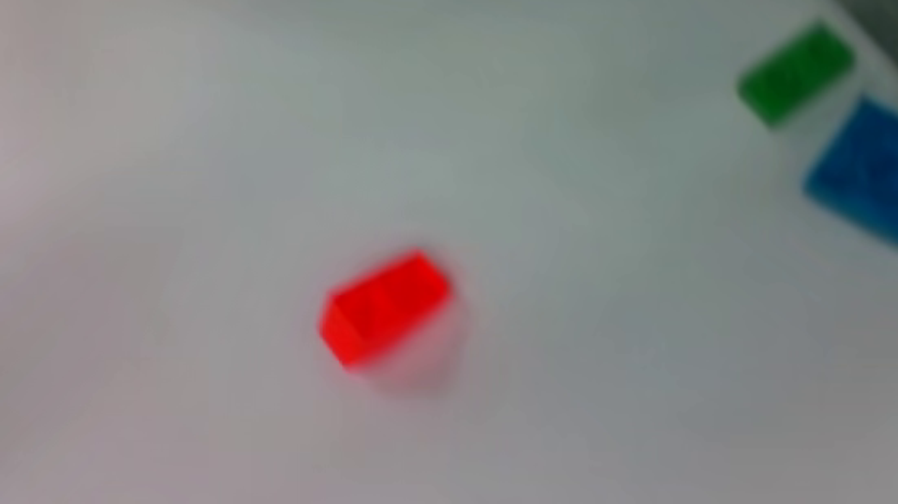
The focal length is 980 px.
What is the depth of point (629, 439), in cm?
26.0
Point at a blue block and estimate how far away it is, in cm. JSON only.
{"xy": [889, 170], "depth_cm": 27.3}
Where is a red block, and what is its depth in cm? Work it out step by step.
Location: (378, 309)
Edge pixels: (324, 340), (443, 276)
Size in pixels = √((443 − 324)² + (340 − 276)²) = 135 px
Real size ≈ 3.6 cm
Distance = focal length × real size / size in pixels = 980 × 3.6 / 135 = 26.1 cm
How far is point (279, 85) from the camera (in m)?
0.318
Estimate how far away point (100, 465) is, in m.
0.275
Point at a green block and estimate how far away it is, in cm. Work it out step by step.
Location: (817, 59)
Edge pixels: (751, 107), (840, 40)
Size in pixels = √((840 − 751)² + (107 − 40)²) = 111 px
Real size ≈ 3.2 cm
Distance = focal length × real size / size in pixels = 980 × 3.2 / 111 = 28.3 cm
